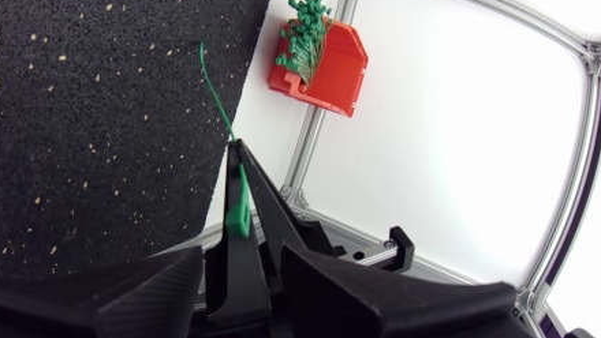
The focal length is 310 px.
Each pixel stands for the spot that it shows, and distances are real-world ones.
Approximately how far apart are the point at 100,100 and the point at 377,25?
719mm

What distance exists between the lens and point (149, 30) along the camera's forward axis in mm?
246

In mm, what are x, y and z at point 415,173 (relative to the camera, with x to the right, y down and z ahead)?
(295, 12, 750)

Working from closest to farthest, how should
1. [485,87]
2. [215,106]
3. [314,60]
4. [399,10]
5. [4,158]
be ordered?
[4,158] → [215,106] → [314,60] → [485,87] → [399,10]

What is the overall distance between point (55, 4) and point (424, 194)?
795mm

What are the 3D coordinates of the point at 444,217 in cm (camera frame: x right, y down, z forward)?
(37.5, 12.1, 73.1)

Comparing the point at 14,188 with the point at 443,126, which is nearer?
the point at 14,188

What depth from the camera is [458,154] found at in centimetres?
70.9

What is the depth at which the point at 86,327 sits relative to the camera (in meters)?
0.035

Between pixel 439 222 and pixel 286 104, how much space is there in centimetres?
48.4

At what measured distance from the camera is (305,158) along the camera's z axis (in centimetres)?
80.8

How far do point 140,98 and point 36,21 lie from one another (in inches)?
5.42

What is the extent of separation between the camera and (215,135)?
0.420m

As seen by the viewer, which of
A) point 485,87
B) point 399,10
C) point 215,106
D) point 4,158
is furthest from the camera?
point 399,10

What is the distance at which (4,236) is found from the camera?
6.44 inches

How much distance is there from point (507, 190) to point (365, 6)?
23.75 inches

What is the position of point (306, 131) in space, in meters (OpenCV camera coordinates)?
(0.017, -0.097, 0.800)

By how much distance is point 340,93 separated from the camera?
0.651 meters

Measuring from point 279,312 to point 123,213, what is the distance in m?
0.241

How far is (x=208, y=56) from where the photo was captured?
34.2 cm

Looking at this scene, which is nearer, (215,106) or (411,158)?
(215,106)

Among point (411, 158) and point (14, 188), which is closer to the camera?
point (14, 188)

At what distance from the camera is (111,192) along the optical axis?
10.82 inches
